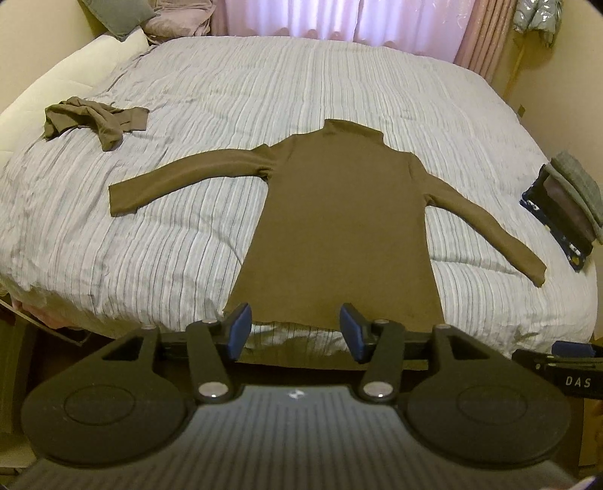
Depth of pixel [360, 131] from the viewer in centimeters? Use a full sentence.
Along the camera's viewing axis, pixel [360, 131] is 66.5cm out.
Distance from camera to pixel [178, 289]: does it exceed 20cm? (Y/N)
Y
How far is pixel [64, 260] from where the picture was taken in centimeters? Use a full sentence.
The z-distance from the camera to pixel [64, 260] is 43.1cm.
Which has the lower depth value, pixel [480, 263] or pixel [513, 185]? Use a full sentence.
Depth-wise, of pixel [480, 263] and pixel [513, 185], the nearer is pixel [480, 263].
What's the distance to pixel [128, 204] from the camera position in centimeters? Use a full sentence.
The picture puts pixel [128, 204] at a depth of 50.4cm.
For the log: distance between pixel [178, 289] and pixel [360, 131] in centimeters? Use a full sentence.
Measured in 3D, the distance from pixel [178, 289] to pixel [360, 131] is 56.2cm.
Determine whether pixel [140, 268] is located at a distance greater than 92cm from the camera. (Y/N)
N
